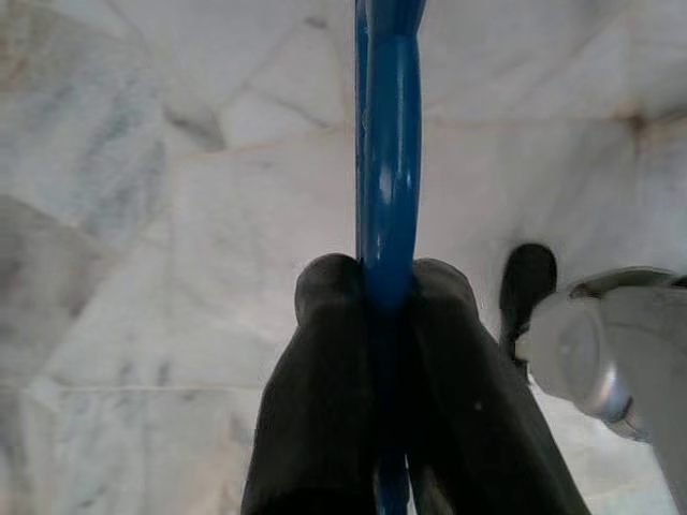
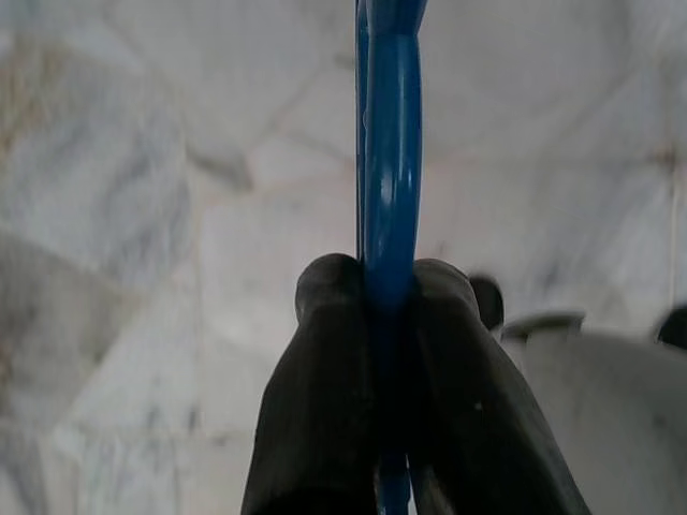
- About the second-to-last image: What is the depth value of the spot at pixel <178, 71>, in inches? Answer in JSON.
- {"result_in": 25.9}
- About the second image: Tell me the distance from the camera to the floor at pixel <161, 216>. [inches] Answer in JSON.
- {"result_in": 25.6}
